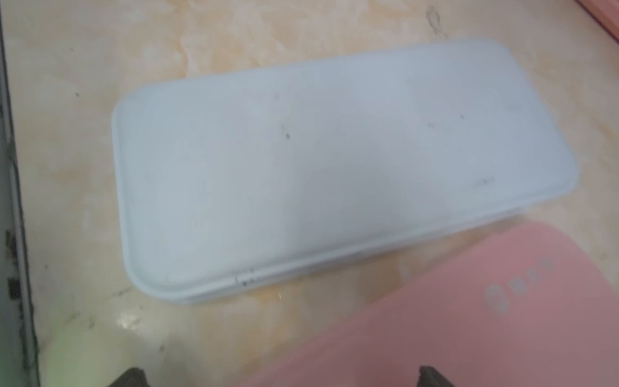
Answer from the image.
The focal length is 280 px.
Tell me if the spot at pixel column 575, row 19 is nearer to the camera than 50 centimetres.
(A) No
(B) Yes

B

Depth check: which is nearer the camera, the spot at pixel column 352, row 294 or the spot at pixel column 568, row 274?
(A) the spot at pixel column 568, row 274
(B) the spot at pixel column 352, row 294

B

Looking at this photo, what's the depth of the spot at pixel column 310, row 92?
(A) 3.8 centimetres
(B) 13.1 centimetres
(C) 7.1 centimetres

B

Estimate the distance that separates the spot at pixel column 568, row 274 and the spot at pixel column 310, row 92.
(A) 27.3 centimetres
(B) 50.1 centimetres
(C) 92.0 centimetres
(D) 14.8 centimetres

D

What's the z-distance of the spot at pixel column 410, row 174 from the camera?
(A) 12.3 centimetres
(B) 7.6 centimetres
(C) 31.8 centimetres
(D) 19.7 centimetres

A

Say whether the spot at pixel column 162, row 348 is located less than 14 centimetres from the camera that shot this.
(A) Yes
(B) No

A

